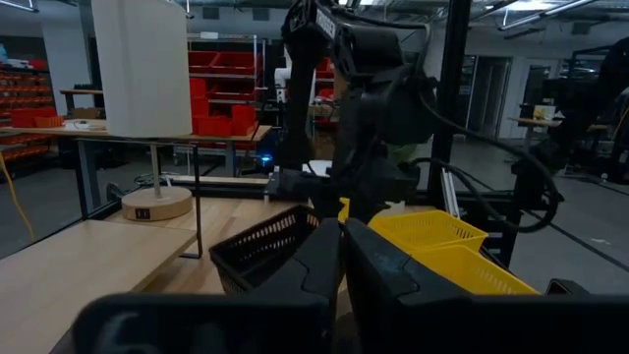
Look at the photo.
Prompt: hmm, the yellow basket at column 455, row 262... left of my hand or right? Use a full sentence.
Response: In the photo, the yellow basket at column 455, row 262 is found to the right of the gripper.

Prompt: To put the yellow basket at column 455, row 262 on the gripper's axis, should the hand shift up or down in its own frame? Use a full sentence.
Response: In the gripper's frame, the vertical direction toward the yellow basket at column 455, row 262 is down.

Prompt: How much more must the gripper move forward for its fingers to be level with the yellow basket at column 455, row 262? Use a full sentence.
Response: To be level with the yellow basket at column 455, row 262, the gripper must still advance 29.6 centimeters.

